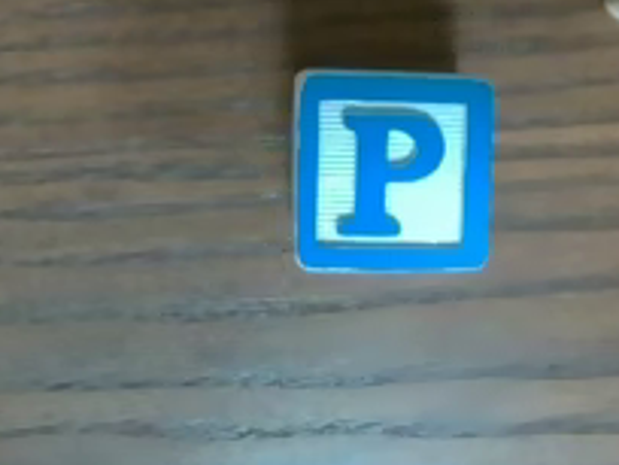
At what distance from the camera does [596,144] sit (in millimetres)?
181

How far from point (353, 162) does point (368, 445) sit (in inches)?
2.56

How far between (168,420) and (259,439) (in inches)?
0.68

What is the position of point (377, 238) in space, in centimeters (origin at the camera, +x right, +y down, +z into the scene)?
(1.1, 0.1, 15.2)

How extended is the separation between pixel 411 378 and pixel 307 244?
0.048m

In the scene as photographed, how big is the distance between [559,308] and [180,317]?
0.234 feet

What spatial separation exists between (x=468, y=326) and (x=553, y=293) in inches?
0.69

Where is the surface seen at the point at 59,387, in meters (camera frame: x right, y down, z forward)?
(-0.046, 0.028, 0.185)

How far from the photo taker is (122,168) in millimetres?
179

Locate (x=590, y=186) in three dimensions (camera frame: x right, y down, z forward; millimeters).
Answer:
(53, -9, 183)

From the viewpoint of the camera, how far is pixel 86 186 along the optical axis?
0.179 meters

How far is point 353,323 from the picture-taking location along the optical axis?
185 mm

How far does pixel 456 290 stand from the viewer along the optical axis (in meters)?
0.185

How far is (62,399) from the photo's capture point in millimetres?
185

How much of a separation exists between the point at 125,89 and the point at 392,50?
0.048 metres

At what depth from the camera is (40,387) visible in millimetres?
185

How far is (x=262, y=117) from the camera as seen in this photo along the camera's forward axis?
0.584 feet

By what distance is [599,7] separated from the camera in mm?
177
